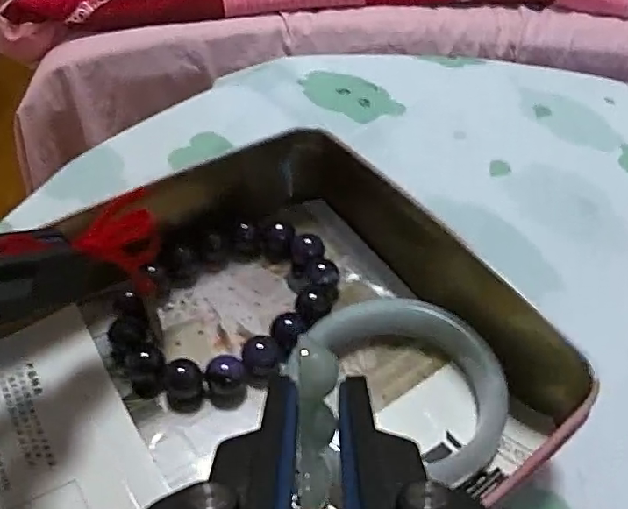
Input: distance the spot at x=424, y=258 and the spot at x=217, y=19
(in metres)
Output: 0.669 metres
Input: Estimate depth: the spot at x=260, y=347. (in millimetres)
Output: 178 millimetres
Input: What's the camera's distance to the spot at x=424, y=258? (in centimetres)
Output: 18.7 centimetres
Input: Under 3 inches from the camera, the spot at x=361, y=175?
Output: No
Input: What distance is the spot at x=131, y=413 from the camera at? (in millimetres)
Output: 170 millimetres
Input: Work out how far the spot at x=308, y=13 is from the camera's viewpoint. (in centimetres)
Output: 74.0 centimetres
